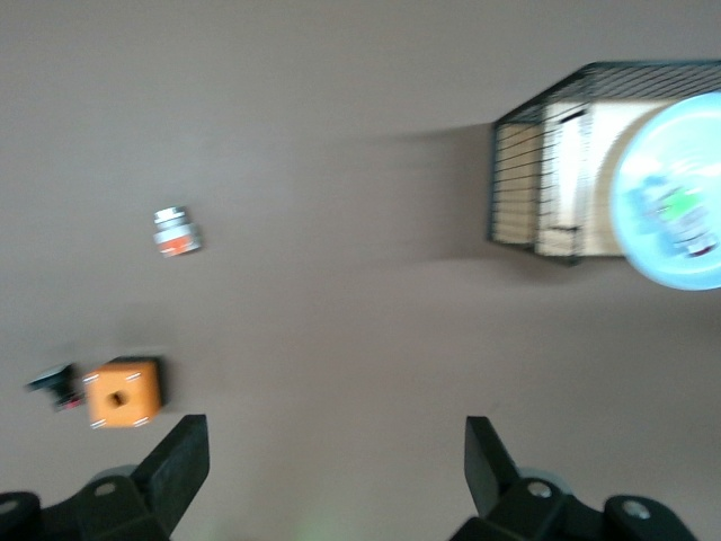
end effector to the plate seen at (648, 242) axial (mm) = 273
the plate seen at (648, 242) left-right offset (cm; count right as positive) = +29.2
